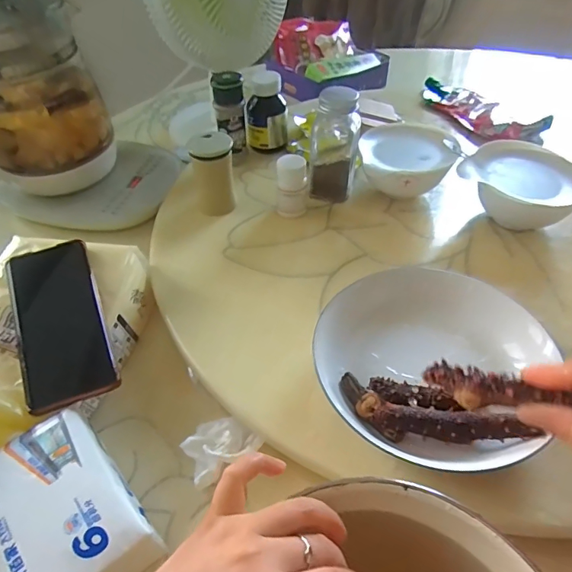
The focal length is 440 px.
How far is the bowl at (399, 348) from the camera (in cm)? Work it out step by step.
Opposite edges: (312, 359), (562, 359)
Actual size ≈ 19.8 cm
Apparent size = 562 - 312 = 250 px
Depth = focal length · actual size / apparent size = 440 · 19.8 / 250 = 34.8 cm
